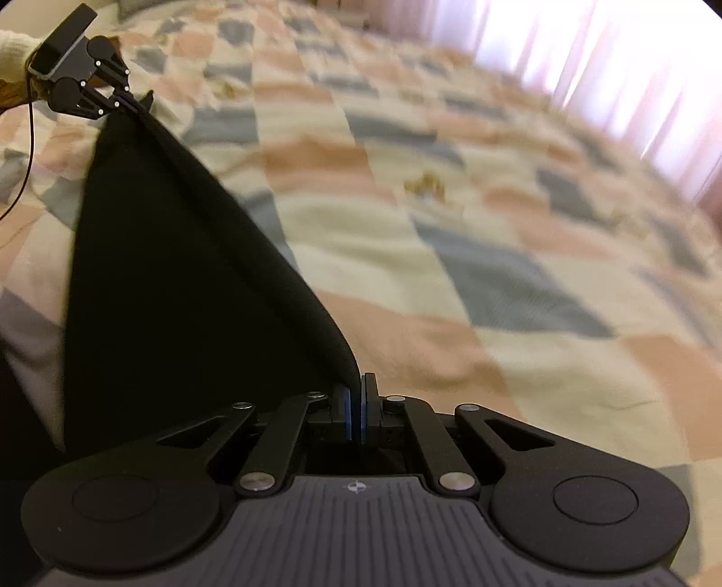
From this vantage point, how far off is point (96,308)? 19.2cm
Which sits closer to the camera, the black garment at (181,294) or the quilt at (497,235), in this frame? the black garment
What is the depth value of point (610,211)? 43.3cm
is point (433,422) nearer to camera compared to point (482,368)
(Y/N) Y
